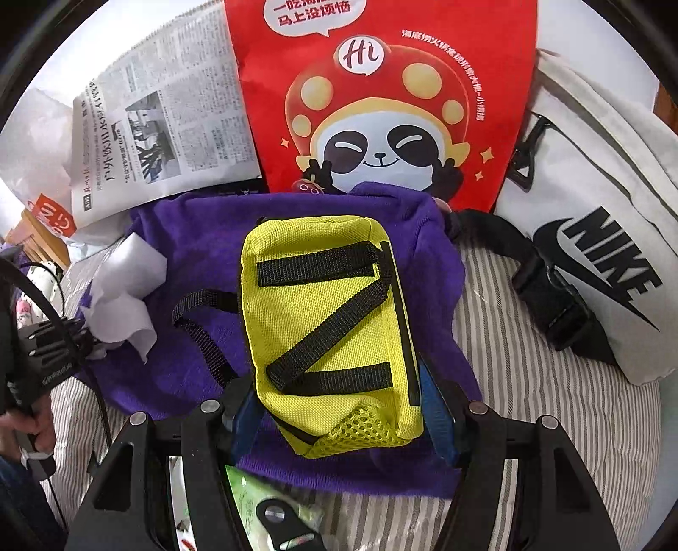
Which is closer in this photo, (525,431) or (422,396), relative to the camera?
(525,431)

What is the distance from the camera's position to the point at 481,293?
0.20 m

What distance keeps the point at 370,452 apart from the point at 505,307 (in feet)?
0.50

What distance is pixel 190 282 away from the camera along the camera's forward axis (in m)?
0.21

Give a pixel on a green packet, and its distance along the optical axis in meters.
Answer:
(254, 496), 0.100 meters

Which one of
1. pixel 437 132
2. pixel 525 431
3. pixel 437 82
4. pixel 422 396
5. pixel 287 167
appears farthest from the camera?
pixel 287 167

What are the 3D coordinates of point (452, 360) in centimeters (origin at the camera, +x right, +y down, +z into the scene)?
(6.2, 4.1, 13.6)

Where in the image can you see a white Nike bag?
[601,237]

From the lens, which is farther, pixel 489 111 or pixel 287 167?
pixel 287 167

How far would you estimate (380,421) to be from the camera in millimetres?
85

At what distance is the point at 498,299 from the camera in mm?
191

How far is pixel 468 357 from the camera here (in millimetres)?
167

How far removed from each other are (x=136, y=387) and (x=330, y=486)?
0.17 metres

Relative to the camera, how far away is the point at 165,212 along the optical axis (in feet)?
0.78

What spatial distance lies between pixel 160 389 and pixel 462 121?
312 millimetres

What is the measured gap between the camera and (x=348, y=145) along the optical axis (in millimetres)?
190

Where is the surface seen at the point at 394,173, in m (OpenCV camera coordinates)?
(0.043, -0.096, 0.203)

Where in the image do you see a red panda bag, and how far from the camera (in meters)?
(382, 106), 0.158 meters

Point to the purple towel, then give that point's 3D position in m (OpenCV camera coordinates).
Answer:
(203, 254), at (-0.142, -0.034, 0.234)

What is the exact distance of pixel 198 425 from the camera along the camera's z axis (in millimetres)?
61

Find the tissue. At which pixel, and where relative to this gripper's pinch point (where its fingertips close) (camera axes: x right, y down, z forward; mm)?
(122, 313), offset (-187, -15, 30)

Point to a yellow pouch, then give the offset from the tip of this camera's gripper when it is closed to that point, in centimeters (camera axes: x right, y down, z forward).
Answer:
(326,321), offset (-0.8, -2.3, -2.9)

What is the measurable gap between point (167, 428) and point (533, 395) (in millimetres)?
215
